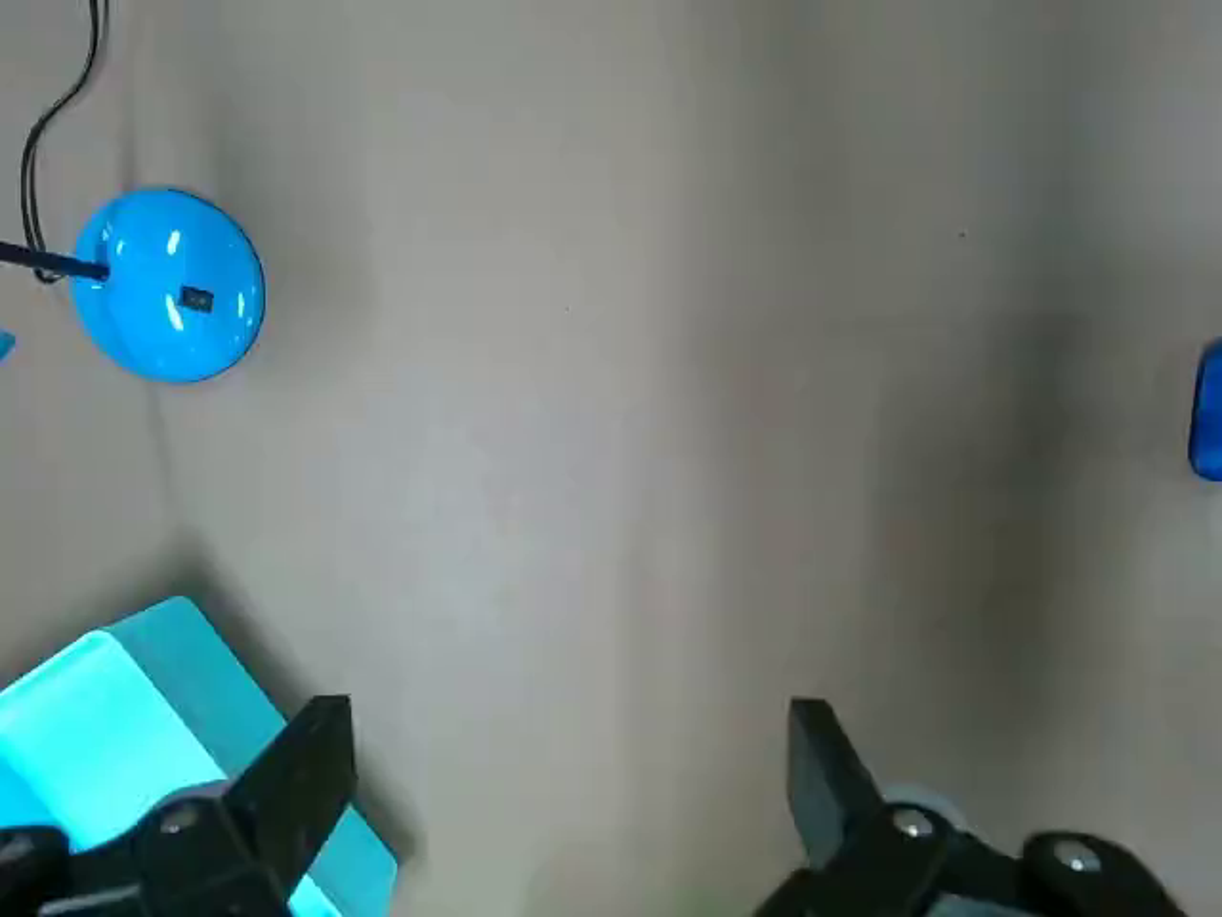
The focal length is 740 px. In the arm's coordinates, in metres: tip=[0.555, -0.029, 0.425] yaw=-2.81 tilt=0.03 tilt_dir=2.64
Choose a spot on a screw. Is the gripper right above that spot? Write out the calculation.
Screw: at (1075, 854)
Where the gripper would land: (601, 451)
Gap right in the image ≈ 0.064 m
Gap up in the image ≈ 0.013 m (measured parallel to the ground, though from here the point appears below the landing spot)
Image right, in the arm's axes = (cos(yaw), sin(yaw)) = (cos(-2.81), sin(-2.81)) = (-0.946, -0.326)
Image up, in the arm's axes = (-sin(yaw), cos(yaw)) = (0.326, -0.946)
Move = gap right * image right + gap up * image up = 0.064 * (-0.946, -0.326) + 0.013 * (0.326, -0.946) = (-0.056, -0.033) m
New position = tip + move = (0.555, -0.029) + (-0.056, -0.033) = (0.499, -0.062) m
Length of the move = sqrt((-0.056)^2 + (-0.033)^2) = 0.065 m
Lined up (within 0.02 m)? 0.065 >= 0.02, so no
